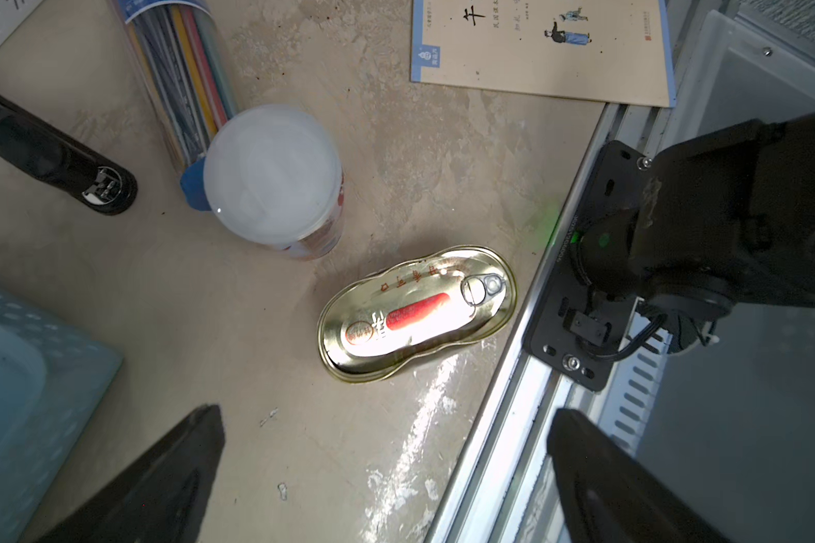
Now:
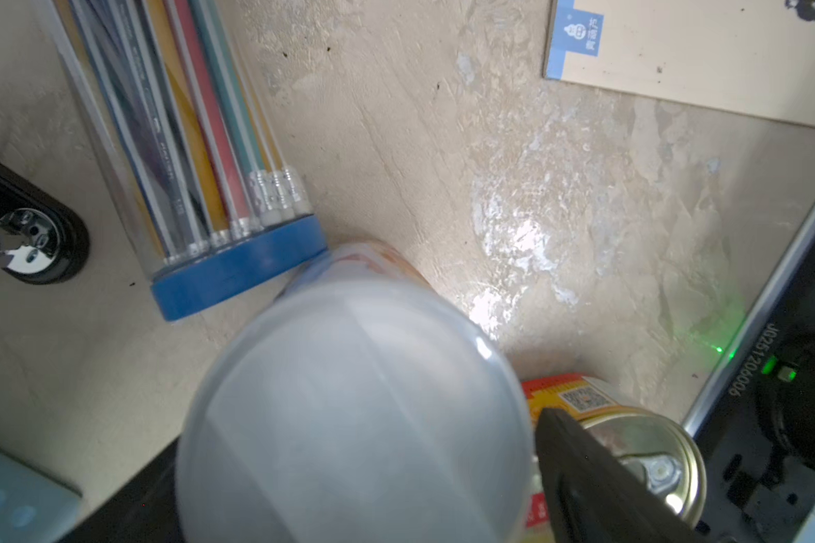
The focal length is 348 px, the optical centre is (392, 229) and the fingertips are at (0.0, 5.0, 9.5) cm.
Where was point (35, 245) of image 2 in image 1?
[105, 187]
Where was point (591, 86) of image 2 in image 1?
[440, 84]
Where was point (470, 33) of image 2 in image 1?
[365, 61]
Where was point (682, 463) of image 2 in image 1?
[503, 277]
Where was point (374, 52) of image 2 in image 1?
[310, 74]
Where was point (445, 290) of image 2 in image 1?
[363, 207]
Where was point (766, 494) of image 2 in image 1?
[583, 317]
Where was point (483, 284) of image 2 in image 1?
[386, 202]
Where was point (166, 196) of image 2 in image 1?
[188, 135]
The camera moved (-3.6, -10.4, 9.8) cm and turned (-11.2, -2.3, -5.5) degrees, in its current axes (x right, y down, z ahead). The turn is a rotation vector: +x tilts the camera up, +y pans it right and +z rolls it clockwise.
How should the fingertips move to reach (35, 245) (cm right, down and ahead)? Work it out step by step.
In image 1: (105, 187)
Lens distortion: small
With the camera's turn undone = (105, 187) rotated by (11.2, 2.3, 5.5) degrees = (123, 90)
Shift in y = 90 - 245 = -155 px
Pixels from centre = 90 - 229 = -139 px
Depth = (focal length * move down - pixels from centre * move ahead) / shift = (348 * (-10.4) - (-139) * 9.8) / (-155) = (-3619.2 - (-1362.2)) / (-155) = -2257 / (-155) = 14.6 cm
Right of the camera = (x - centre x) * depth / focal length = (35 - 392) * 14.6 / 348 = -15.0 cm
Down from the camera = (y - centre y) * depth / focal length = (245 - 229) * 14.6 / 348 = 0.7 cm
Offset = (right, down, depth) - fingertips = (-15.0, 0.7, 14.6) - (0.0, 5.0, 9.5) = (-15.0, -4.3, 5.1) cm
Between the fingers? no
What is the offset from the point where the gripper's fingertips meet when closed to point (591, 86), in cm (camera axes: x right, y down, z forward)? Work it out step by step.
In image 1: (440, 84)
Lens distortion: small
With the camera's turn undone = (440, 84) rotated by (11.2, 2.3, 5.5) degrees = (479, 1)
Shift in x = 479 - 591 = -112 px
Pixels from centre = 479 - 392 = 87 px
Depth = (focal length * move right - pixels from centre * move ahead) / shift = (348 * (-3.6) - 87 * 9.8) / (-112) = (-1252.8 - 852.6) / (-112) = -2105.4 / (-112) = 18.8 cm
Right of the camera ≈ 10.8 cm
Down from the camera ≈ -7.3 cm
Offset = (right, down, depth) - fingertips = (10.8, -7.3, 18.8) - (0.0, 5.0, 9.5) = (10.8, -12.3, 9.3) cm
Between the fingers? no
